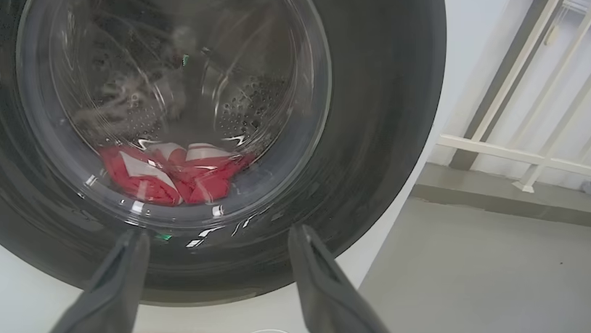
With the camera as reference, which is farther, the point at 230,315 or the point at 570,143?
the point at 570,143

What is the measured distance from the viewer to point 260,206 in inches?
16.27

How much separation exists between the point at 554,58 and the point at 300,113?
1522mm

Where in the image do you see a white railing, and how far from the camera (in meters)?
(565,67), 1.503 meters

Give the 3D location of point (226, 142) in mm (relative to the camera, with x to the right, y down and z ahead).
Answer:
(-89, -31, 458)

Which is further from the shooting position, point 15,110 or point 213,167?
point 213,167

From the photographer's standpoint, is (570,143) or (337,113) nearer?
(337,113)

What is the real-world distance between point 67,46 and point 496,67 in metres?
1.539

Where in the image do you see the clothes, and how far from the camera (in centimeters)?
(173, 171), 43.7 centimeters

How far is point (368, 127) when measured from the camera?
360 mm

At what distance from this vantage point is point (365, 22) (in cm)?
31.4

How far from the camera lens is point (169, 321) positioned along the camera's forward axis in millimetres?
467

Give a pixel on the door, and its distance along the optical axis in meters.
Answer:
(384, 67), 0.333 meters

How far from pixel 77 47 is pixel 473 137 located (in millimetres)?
1541

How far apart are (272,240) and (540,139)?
1.664m

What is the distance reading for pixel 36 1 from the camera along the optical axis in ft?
0.869

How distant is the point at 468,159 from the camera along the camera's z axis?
1.707 m

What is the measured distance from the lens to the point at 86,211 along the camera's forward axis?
34.9 cm

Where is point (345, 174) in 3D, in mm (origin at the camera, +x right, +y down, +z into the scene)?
(51, 9, 383)

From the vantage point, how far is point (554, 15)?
1418mm
